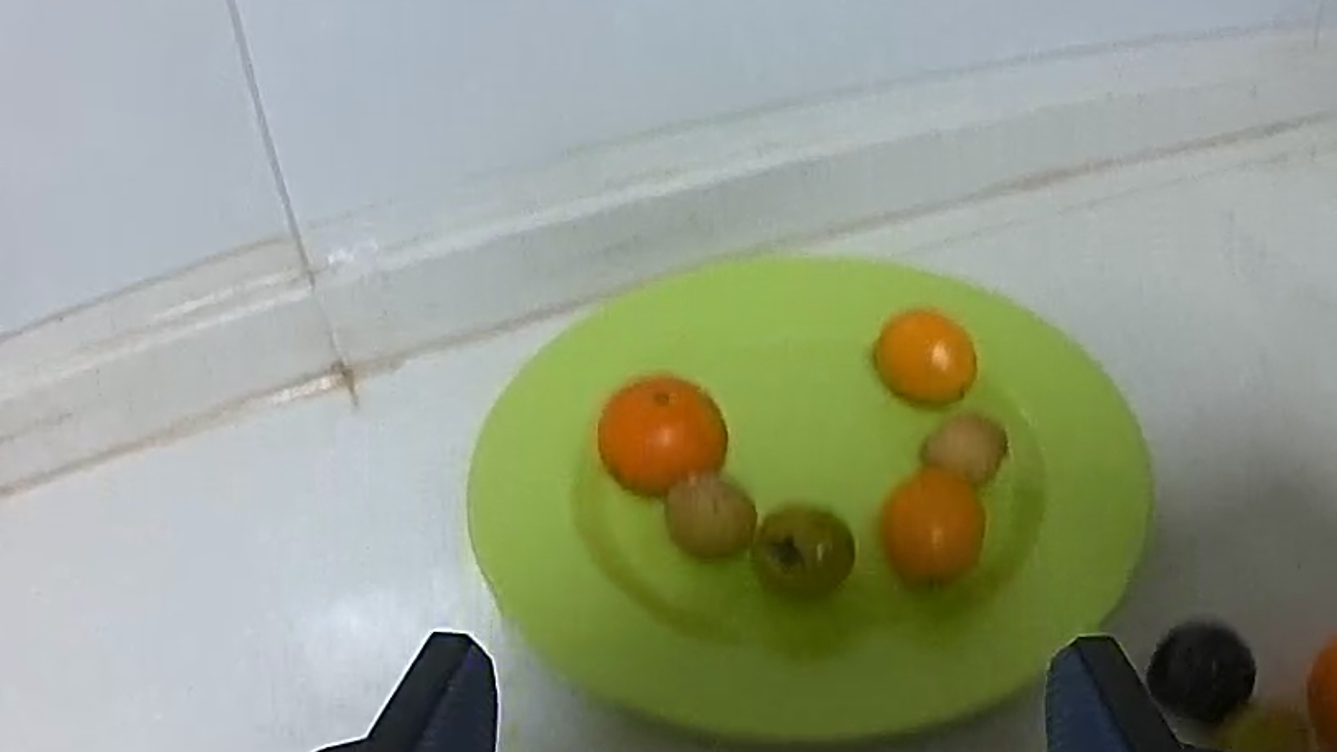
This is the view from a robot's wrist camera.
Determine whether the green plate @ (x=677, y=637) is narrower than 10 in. yes
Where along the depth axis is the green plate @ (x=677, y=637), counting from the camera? 26.8 cm or so.
